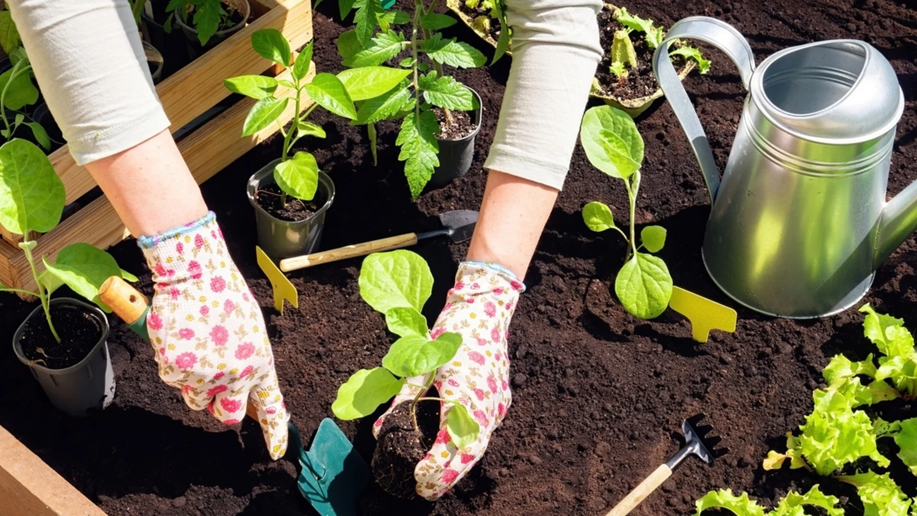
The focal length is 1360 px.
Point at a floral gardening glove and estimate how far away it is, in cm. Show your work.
Location: (211, 329)
Edges: (169, 231), (273, 458)
Apparent span = sqrt((273 - 169)^2 + (458 - 231)^2) = 250 px
True span: about 18.7 cm
Depth = focal length * true span / apparent span = 1360 * 18.7 / 250 = 101.7 cm
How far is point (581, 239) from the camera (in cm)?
129.8
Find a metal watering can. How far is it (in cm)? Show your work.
Location: (799, 174)
Edges: (782, 52), (818, 314)
Apparent span = sqrt((818 - 782)^2 + (314 - 52)^2) = 264 px
True span: about 22.6 cm
Depth = focal length * true span / apparent span = 1360 * 22.6 / 264 = 116.4 cm
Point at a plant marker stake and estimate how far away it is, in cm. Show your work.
Location: (702, 313)
Edges: (671, 297), (734, 330)
Apparent span = sqrt((734 - 671)^2 + (330 - 297)^2) = 71 px
True span: about 6.3 cm
Depth = focal length * true span / apparent span = 1360 * 6.3 / 71 = 120.7 cm
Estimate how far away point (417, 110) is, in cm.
120.2
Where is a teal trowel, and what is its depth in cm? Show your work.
Location: (328, 444)
Edges: (103, 284), (357, 493)
Apparent span = sqrt((357 - 103)^2 + (493 - 284)^2) = 329 px
True span: about 26.9 cm
Depth = focal length * true span / apparent span = 1360 * 26.9 / 329 = 111.2 cm
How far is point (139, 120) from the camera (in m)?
0.981
